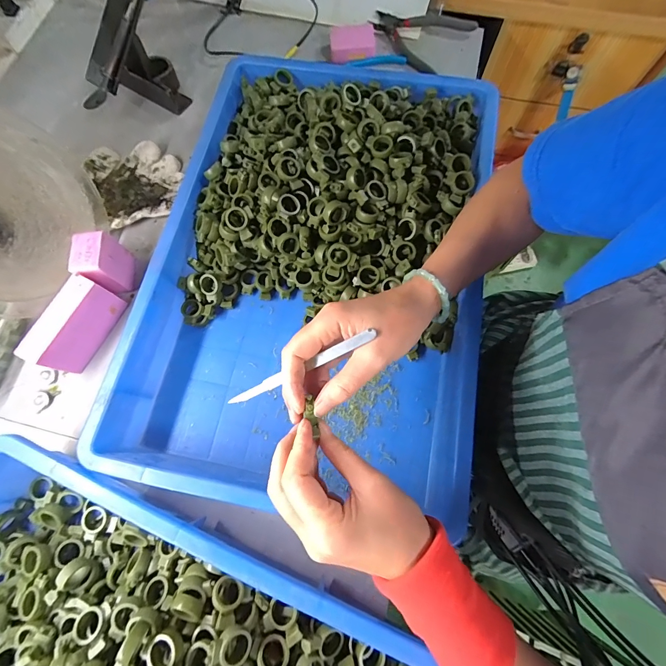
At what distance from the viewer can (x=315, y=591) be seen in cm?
29.5

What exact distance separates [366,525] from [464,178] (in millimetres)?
389

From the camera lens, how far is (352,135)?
420 mm

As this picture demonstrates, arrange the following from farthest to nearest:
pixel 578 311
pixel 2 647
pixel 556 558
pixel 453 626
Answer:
1. pixel 556 558
2. pixel 2 647
3. pixel 578 311
4. pixel 453 626

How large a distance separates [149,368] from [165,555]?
192mm

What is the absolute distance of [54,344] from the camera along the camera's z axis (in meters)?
0.392

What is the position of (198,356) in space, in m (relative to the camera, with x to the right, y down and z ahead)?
(-0.173, 0.030, 0.442)

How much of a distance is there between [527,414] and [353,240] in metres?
0.266

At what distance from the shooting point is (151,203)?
51.0 cm

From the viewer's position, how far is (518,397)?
35.8cm

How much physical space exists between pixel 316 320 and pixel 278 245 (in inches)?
6.76

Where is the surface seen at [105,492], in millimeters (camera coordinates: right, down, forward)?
(-209, 146, 316)

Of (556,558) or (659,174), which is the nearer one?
(659,174)

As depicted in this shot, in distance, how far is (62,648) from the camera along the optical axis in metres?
0.289

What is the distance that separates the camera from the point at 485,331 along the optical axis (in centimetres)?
50.3

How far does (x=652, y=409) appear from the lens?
0.207 metres

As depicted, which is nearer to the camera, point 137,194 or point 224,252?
point 224,252

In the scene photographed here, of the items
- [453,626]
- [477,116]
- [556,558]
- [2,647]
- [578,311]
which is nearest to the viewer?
[453,626]

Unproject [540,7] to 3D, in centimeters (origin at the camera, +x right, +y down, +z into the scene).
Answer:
(37.0, -58.0, 61.3)

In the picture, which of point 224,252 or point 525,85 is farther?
point 525,85

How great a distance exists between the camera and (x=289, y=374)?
0.870ft

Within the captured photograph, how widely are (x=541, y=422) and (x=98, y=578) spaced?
46.2cm

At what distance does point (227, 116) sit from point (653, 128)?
465 millimetres
